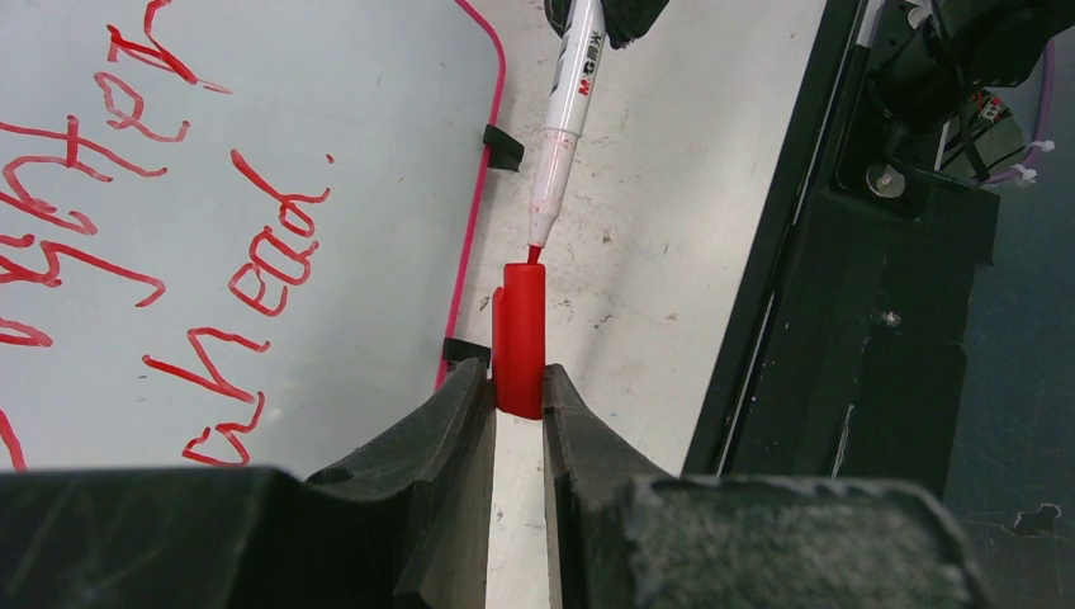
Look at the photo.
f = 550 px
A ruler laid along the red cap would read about 37 mm.
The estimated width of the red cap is 13 mm.
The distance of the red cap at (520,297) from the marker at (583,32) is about 63 mm.
